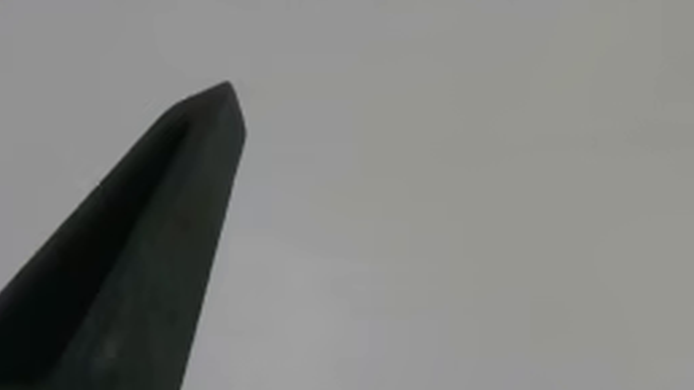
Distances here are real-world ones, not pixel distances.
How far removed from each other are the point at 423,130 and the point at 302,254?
0.071 meters

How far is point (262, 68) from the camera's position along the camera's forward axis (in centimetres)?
37.5

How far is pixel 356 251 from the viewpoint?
0.980 feet

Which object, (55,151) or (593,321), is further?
(55,151)

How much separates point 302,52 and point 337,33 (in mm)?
19

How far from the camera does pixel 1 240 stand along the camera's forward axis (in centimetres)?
32.5

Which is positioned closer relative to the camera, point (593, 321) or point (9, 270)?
point (593, 321)

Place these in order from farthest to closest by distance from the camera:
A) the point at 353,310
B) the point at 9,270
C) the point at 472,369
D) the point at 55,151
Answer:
the point at 55,151 → the point at 9,270 → the point at 353,310 → the point at 472,369

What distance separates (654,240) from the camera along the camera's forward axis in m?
0.282

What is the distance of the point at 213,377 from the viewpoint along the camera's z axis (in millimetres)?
273

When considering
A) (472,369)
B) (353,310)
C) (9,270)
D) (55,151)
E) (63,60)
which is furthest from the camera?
(63,60)

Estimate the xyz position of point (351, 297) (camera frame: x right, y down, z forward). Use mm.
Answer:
(3, 33, 285)

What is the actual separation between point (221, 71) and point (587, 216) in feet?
0.552

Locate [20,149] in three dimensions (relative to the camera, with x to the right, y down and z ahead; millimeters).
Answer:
(-121, -18, 358)

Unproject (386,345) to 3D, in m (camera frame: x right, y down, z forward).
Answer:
(0.013, 0.046, 0.271)

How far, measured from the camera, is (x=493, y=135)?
32.8 centimetres

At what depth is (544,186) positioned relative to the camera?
0.306 m

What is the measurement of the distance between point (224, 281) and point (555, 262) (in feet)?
0.356

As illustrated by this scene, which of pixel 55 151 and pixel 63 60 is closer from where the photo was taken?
pixel 55 151

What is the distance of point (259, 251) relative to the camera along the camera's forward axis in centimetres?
30.5

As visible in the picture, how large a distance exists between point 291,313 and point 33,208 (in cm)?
11.0

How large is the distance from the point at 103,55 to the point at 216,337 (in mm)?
165

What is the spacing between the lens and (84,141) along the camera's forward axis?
1.170 feet
